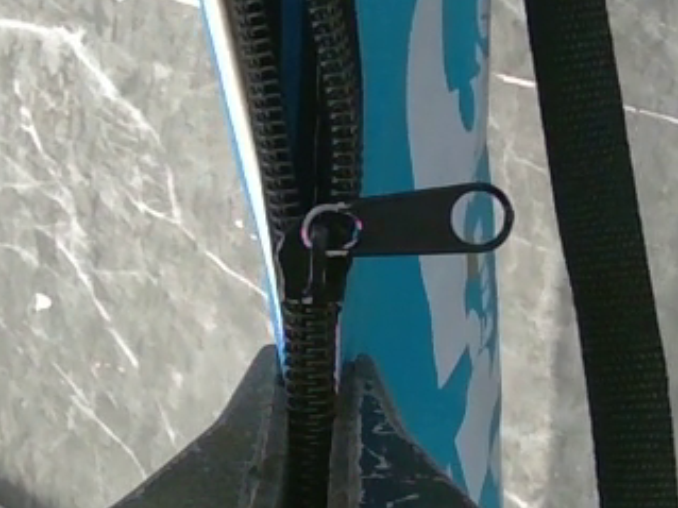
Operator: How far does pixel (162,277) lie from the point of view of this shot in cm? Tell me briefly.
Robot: Pixel (162,277) has a depth from the camera of 48.5 centimeters.
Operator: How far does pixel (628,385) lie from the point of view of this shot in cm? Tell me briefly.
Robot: Pixel (628,385) has a depth from the camera of 20.6 centimeters.
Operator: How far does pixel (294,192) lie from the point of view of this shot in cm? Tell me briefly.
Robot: Pixel (294,192) has a depth from the camera of 11.4 centimeters.
